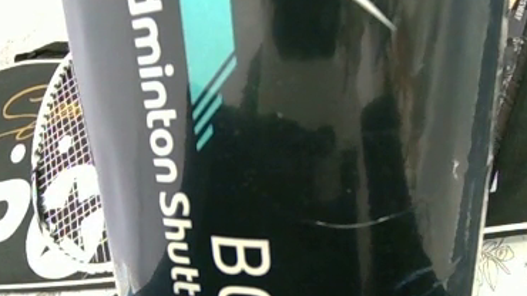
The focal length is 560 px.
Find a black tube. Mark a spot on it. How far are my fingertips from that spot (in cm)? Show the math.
Where the fingertips would meet: at (301, 283), depth ≈ 14.9 cm
Black tube: at (285, 27), depth ≈ 5.7 cm
Forward = object depth − fingertip depth = 5.7 − 14.9 = -9.2 cm
Right of the fingertips ≈ 0.0 cm
Down from the fingertips ≈ -3.8 cm
Straight-line distance = √(forward² + right² + down²) = √((-9.2)² + 0.0² + (-3.8)²) = 10.0 cm
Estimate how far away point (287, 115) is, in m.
0.061
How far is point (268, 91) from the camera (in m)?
0.060
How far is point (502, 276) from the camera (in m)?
0.306
